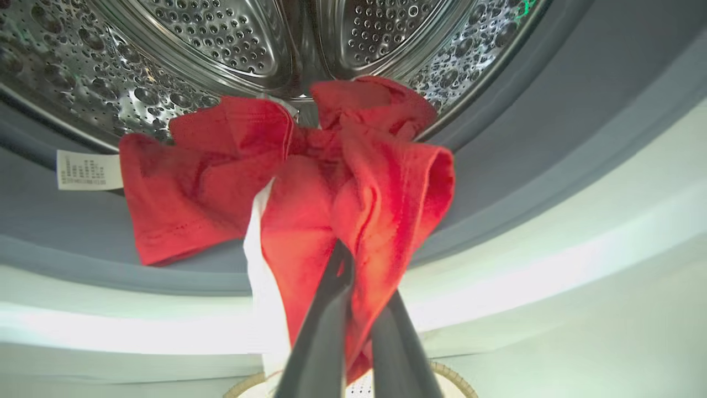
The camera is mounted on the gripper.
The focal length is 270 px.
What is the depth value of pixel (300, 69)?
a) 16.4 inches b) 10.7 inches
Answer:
a) 16.4 inches
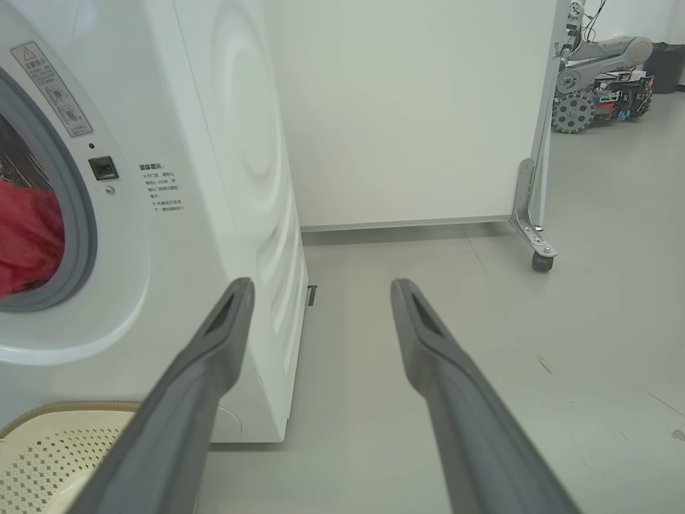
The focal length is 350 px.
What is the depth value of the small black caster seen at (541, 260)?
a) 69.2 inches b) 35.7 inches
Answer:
b) 35.7 inches
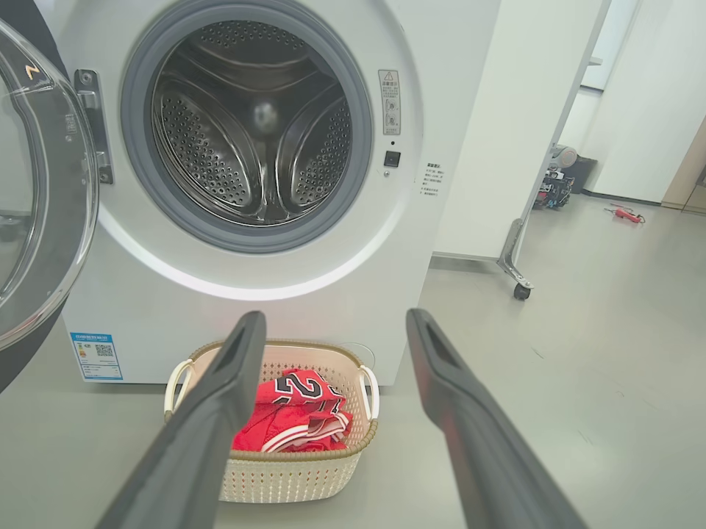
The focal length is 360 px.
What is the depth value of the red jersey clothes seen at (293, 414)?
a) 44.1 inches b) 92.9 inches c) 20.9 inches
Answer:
c) 20.9 inches
